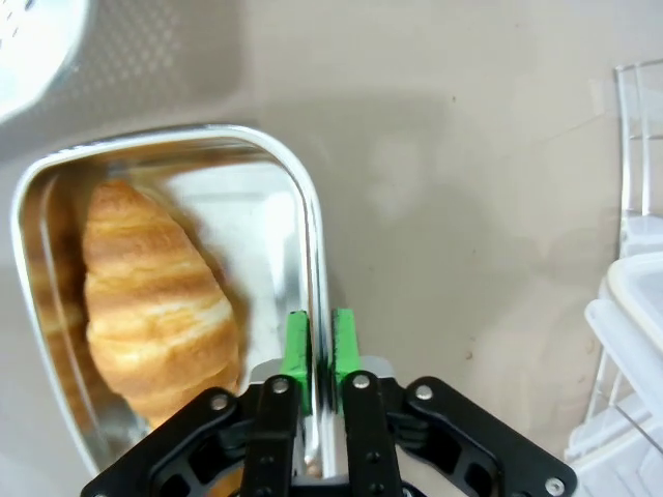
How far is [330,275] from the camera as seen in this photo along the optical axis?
17.1 cm

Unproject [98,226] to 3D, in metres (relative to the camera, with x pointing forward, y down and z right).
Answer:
(0.139, -0.013, -0.099)

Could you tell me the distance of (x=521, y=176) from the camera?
0.156 m

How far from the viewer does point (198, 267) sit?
0.150m

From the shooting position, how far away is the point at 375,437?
0.082 metres

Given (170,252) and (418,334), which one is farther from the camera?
(418,334)

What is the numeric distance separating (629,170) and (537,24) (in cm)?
8.9

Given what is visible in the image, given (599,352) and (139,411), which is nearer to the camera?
(139,411)

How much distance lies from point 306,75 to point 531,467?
161 millimetres

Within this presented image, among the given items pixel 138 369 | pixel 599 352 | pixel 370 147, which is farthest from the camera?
pixel 599 352

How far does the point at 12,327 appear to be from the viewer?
0.192 metres

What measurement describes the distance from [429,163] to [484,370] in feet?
0.360

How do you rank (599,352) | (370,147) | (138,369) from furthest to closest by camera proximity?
(599,352) → (370,147) → (138,369)

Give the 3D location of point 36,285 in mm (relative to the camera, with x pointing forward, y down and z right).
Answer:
(147, 14, -147)

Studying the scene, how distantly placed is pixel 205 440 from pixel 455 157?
5.66 inches

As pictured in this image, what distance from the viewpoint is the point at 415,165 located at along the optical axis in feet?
0.516

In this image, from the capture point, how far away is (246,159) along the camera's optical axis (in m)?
0.157

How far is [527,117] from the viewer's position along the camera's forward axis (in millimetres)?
149

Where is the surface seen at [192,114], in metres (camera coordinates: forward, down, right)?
(0.156, -0.065, -0.063)

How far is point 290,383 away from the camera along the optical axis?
0.104m

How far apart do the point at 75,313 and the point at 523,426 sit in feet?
0.852

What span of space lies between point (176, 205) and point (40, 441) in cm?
25.7
